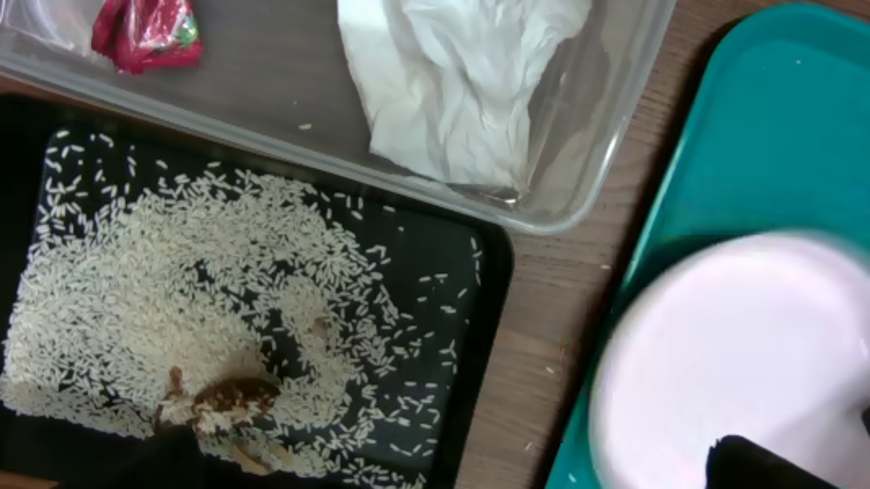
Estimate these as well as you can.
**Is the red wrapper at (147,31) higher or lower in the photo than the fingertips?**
The red wrapper at (147,31) is higher in the photo.

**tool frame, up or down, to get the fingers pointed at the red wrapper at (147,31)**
The gripper should go up.

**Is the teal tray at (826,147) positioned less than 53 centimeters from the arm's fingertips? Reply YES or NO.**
YES

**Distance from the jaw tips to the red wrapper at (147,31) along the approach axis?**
8.5 inches.

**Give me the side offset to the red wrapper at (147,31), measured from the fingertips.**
Maybe 6.1 inches left.

